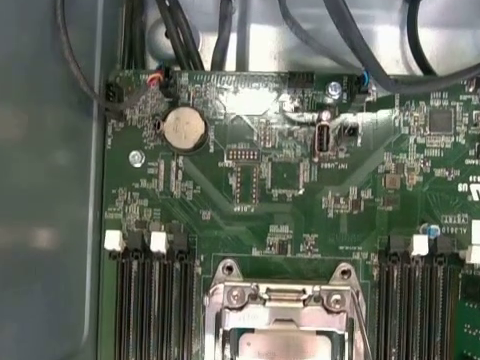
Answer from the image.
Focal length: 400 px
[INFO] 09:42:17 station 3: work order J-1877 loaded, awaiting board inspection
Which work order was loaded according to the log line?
The work order loaded was J-1877.

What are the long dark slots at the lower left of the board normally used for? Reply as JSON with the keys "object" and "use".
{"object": "memory slots", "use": "holding RAM modules"}

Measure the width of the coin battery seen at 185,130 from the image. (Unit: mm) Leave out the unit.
21

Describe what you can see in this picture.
A green computer motherboard sits in a metal case, with a round battery, a metal processor socket, memory slots and dark cables along the top.

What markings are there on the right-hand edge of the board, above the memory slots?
Small white printed lettering

